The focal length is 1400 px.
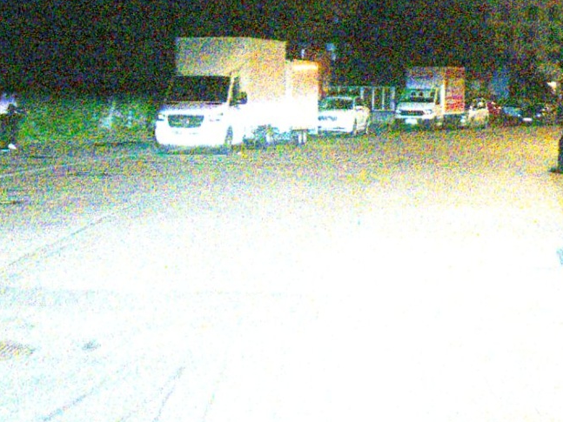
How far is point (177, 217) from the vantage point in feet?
63.1

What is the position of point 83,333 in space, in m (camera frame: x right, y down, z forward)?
(-1.35, 0.79, 9.70)

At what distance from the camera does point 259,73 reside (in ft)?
134

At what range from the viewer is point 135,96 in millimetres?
47817

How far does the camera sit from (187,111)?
126 feet

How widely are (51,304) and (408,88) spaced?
205 ft

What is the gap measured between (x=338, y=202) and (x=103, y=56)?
2497 centimetres

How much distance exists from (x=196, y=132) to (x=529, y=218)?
18347 mm

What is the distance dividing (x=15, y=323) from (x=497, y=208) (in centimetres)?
1360

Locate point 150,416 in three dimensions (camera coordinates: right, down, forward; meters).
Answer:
(-0.66, 0.98, 7.20)

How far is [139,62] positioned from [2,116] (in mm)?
9665

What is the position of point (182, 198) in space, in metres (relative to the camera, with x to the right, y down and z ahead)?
(-1.62, -0.19, 22.89)

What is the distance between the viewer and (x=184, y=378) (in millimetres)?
8121

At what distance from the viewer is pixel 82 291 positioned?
1167 centimetres

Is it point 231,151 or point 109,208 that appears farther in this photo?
point 231,151

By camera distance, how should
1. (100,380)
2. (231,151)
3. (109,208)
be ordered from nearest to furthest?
(100,380) < (109,208) < (231,151)

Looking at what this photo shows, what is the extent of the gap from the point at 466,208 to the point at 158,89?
22.9 metres

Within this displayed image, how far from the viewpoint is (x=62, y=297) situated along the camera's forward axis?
11319mm

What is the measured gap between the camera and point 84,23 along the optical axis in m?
46.1

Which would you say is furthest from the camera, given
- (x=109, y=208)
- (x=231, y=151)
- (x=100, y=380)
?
(x=231, y=151)

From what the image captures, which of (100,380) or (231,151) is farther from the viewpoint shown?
(231,151)

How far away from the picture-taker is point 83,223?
18.0 m
